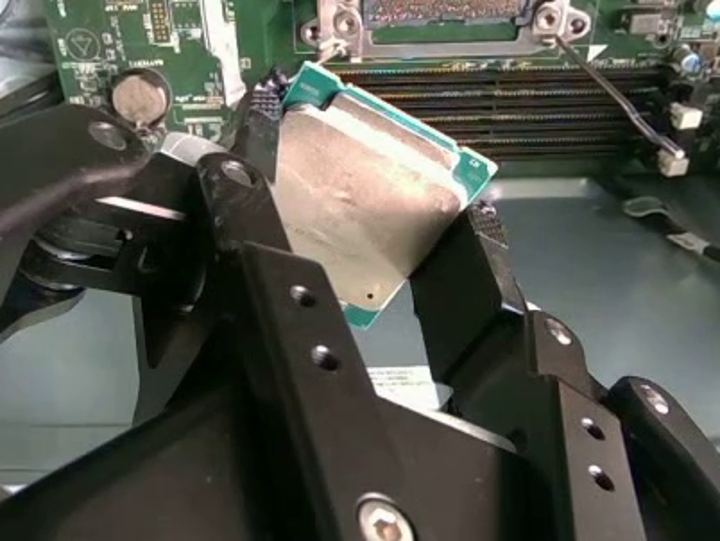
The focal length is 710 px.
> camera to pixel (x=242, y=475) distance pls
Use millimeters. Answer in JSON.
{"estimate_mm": 72}
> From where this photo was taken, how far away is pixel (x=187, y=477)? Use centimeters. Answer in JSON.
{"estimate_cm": 6.9}
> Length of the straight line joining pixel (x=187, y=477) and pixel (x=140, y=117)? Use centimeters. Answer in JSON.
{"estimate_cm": 21.8}
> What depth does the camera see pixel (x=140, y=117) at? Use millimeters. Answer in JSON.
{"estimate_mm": 261}
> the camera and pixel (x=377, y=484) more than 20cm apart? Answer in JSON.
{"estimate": false}
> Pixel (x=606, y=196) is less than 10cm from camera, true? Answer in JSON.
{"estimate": false}
